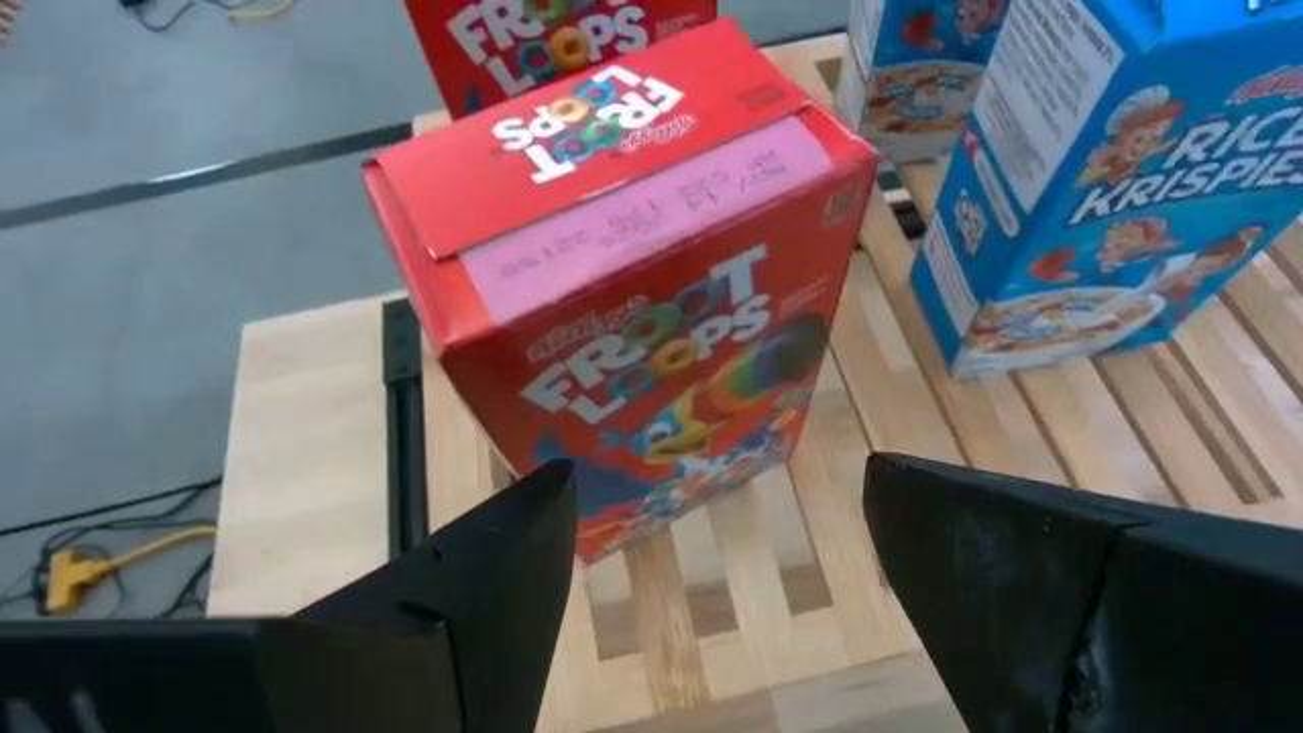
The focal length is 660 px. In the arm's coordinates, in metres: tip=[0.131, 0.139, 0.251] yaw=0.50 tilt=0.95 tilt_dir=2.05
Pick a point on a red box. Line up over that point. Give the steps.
Red box: at (632, 306)
Spot straight below the gripper: (685, 625)
Error right in the picture ~ -0.015 m
Error up in the picture ~ 0.018 m
Picture right, in the arm's axes = (cos(yaw), sin(yaw)) = (cos(0.50), sin(0.50)) = (0.878, 0.479)
Picture up, in the arm's axes = (-sin(yaw), cos(yaw)) = (-0.479, 0.878)
Move = error right * picture right + error up * picture up = -0.015 * (0.878, 0.479) + 0.018 * (-0.479, 0.878) = (-0.022, 0.009) m
New position = tip + move = (0.131, 0.139) + (-0.022, 0.009) = (0.109, 0.148) m
Length of the move = sqrt((-0.022)**2 + 0.009**2) = 0.024 m
Lined up already (within 0.02 m)? 0.024 >= 0.02, so no
